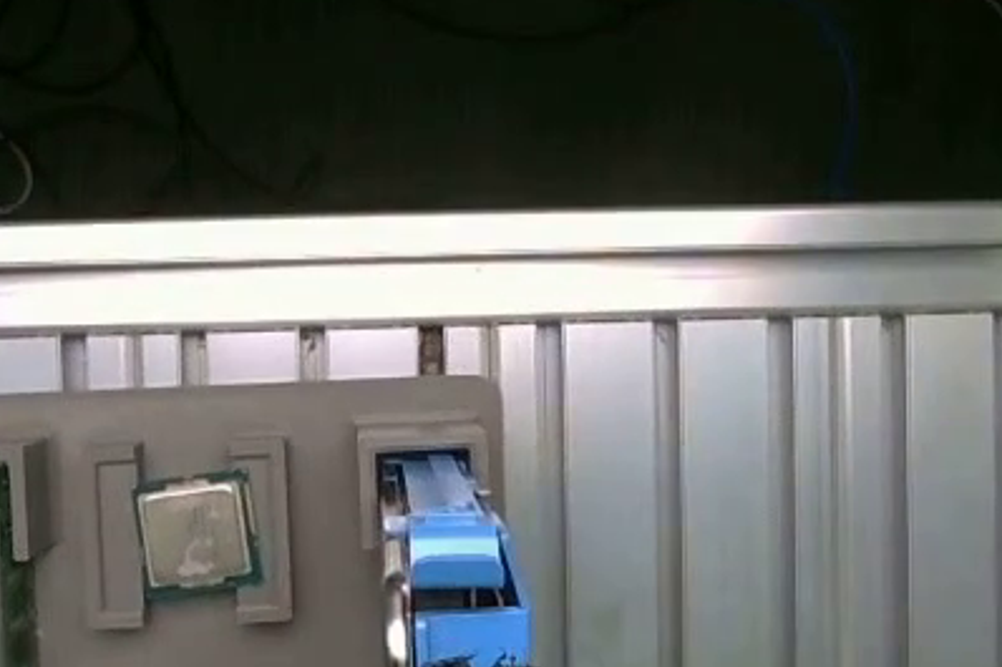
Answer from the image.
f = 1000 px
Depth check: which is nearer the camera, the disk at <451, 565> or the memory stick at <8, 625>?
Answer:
The disk
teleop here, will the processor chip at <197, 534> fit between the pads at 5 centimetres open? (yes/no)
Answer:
Yes
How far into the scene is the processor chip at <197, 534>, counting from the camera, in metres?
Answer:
Approx. 0.314 metres
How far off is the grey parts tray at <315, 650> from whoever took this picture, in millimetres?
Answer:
Approx. 328 millimetres
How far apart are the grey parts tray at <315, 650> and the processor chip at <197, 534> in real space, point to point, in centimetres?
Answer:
Approx. 5.6 centimetres
